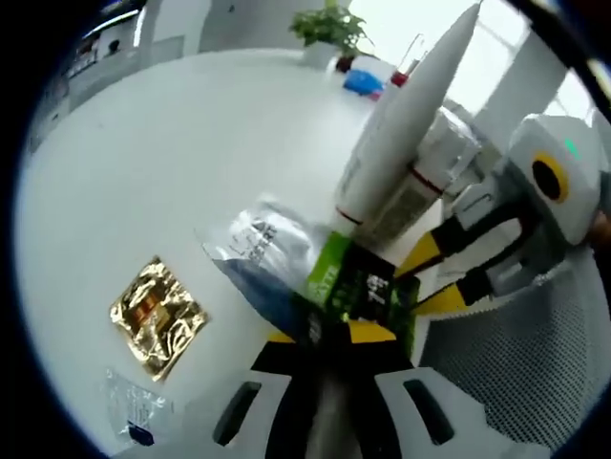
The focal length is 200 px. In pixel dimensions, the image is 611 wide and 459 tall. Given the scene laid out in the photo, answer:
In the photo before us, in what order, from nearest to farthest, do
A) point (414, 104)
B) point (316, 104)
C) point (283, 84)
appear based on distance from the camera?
1. point (414, 104)
2. point (316, 104)
3. point (283, 84)

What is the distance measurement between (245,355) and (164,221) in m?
0.120

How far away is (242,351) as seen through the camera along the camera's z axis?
0.100m

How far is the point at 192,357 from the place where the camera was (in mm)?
87

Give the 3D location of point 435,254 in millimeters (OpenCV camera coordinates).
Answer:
(81, 14, 132)

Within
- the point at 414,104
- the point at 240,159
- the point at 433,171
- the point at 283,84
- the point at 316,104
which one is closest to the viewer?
the point at 414,104

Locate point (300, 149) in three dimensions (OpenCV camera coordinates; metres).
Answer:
(-0.029, -0.102, 0.226)

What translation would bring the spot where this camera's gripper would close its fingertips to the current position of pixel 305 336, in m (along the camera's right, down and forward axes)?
(-0.006, -0.004, -0.039)

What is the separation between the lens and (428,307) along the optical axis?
0.420 ft

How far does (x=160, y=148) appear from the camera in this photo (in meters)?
0.163

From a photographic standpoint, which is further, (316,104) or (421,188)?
(316,104)

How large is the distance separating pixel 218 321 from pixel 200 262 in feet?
0.141

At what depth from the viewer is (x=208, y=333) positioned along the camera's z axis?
9.9 centimetres

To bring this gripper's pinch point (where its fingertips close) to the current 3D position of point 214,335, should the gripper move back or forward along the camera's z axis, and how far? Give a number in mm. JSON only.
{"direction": "back", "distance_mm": 25}

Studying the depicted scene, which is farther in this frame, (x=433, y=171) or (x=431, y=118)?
(x=433, y=171)

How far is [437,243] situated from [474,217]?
35mm

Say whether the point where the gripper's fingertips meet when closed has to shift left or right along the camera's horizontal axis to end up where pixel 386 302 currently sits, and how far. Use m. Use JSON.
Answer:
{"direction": "right", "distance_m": 0.049}

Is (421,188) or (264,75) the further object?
(264,75)

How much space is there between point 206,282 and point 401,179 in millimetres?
139

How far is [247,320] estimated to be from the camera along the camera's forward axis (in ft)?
0.367

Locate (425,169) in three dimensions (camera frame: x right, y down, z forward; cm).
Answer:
(5.9, -3.8, 10.4)

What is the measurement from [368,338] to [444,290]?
76mm

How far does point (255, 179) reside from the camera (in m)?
0.178

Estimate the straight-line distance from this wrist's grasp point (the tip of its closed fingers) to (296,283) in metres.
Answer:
0.026

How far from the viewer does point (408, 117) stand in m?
0.077

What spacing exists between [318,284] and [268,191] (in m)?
0.094

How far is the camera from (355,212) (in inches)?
5.28
